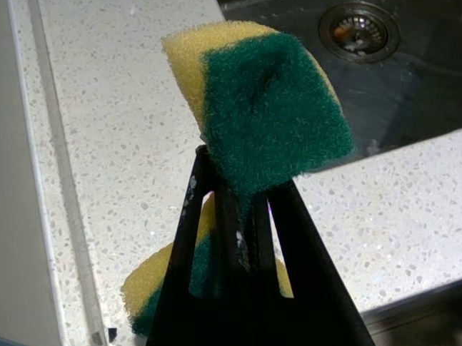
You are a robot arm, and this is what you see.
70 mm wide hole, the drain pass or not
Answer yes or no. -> No.
